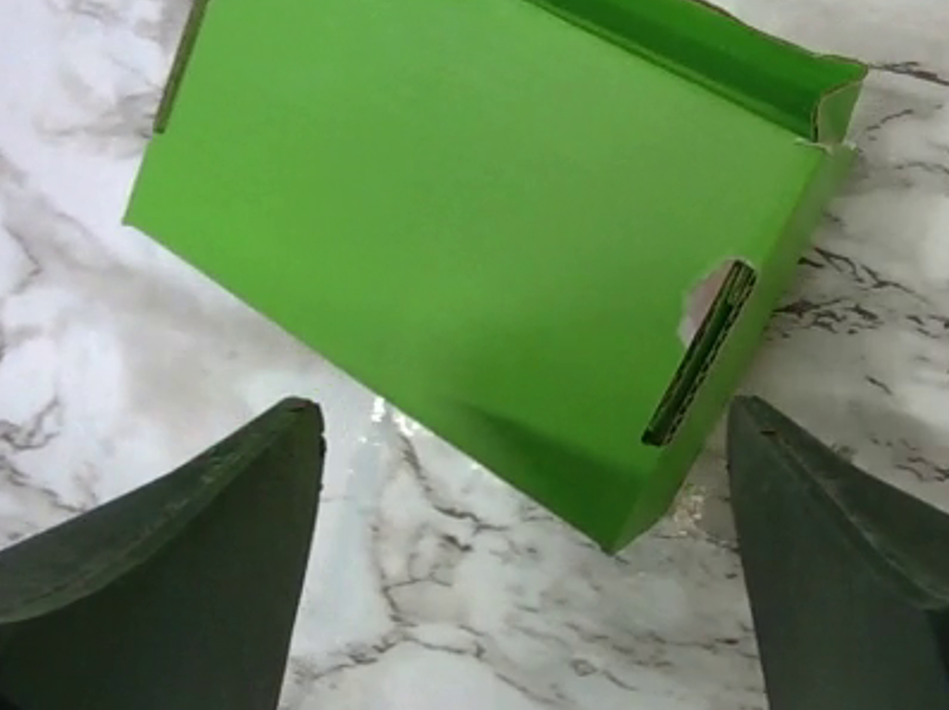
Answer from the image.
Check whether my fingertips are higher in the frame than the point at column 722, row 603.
Yes

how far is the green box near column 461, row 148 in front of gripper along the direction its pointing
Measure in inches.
1.8 inches

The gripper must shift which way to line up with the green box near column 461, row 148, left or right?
Left

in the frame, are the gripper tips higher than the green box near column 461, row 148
No

